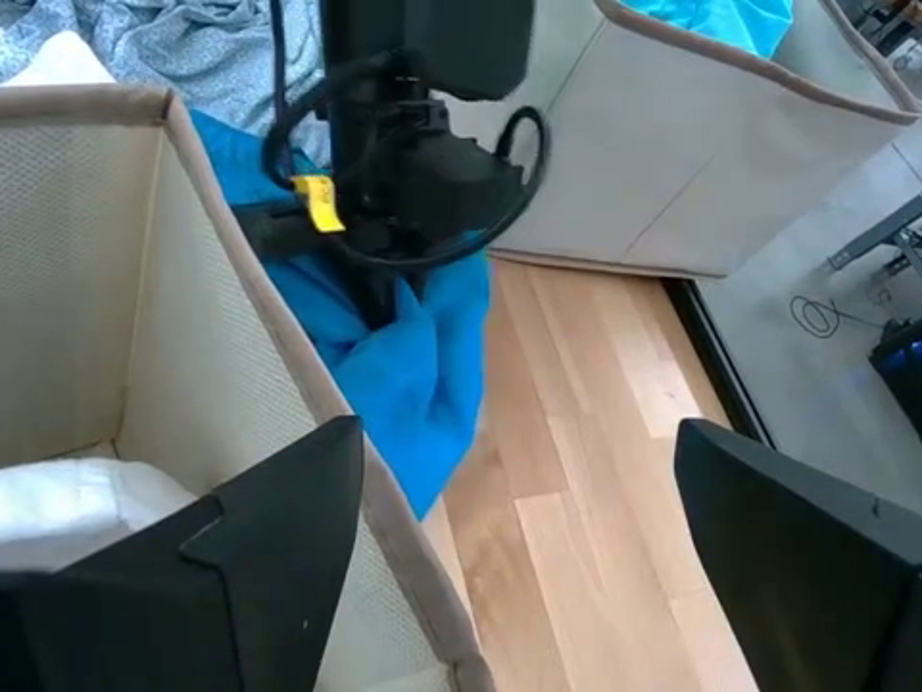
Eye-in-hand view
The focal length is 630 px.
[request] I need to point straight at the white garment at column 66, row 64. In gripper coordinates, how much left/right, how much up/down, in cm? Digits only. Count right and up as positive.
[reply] -18.4, 7.5
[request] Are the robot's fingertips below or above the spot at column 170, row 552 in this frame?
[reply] above
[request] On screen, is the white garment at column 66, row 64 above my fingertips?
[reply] yes
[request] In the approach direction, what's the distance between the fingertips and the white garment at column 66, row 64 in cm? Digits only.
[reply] 19.5
